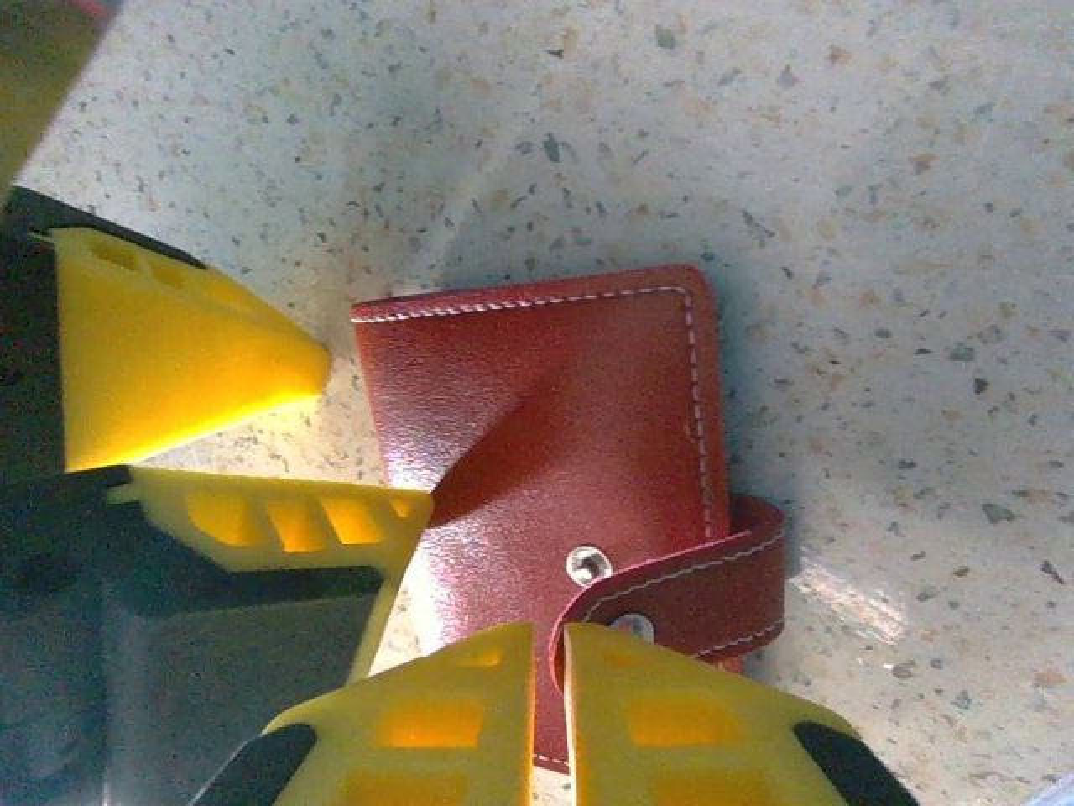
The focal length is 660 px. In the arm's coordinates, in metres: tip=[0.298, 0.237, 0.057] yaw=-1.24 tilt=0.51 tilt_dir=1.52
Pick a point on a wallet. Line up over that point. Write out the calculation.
Wallet: pixel (549, 407)
Spot straight below the gripper: (587, 607)
Offset right in the picture ~ -0.014 m
Offset up in the picture ~ 0.028 m
Picture right, in the arm's axes = (cos(yaw), sin(yaw)) = (cos(-1.24), sin(-1.24)) = (0.325, -0.946)
Picture up, in the arm's axes = (-sin(yaw), cos(yaw)) = (0.946, 0.325)
Move = offset right * picture right + offset up * picture up = -0.014 * (0.325, -0.946) + 0.028 * (0.946, 0.325) = (0.022, 0.022) m
Goal = tip + move = (0.298, 0.237) + (0.022, 0.022) = (0.320, 0.259) m
Length of the move = sqrt(0.022**2 + 0.022**2) = 0.031 m
Lined up before moving (within 0.02 m)? 0.031 >= 0.02, so no
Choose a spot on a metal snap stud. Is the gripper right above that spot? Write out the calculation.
Metal snap stud: pixel (588, 563)
Spot straight below the gripper: (587, 607)
Offset right in the picture ~ -0.007 m
Offset up in the picture ~ -0.002 m
Picture right, in the arm's axes = (cos(yaw), sin(yaw)) = (cos(-1.24), sin(-1.24)) = (0.325, -0.946)
Picture up, in the arm's axes = (-sin(yaw), cos(yaw)) = (0.946, 0.325)
Move = offset right * picture right + offset up * picture up = -0.007 * (0.325, -0.946) + (-0.002) * (0.946, 0.325) = (-0.004, 0.006) m
Goal = tip + move = (0.298, 0.237) + (-0.004, 0.006) = (0.294, 0.243) m
Length of the move = sqrt((-0.004)**2 + 0.006**2) = 0.007 m
Lined up (within 0.02 m)? 0.007 < 0.02, so yes
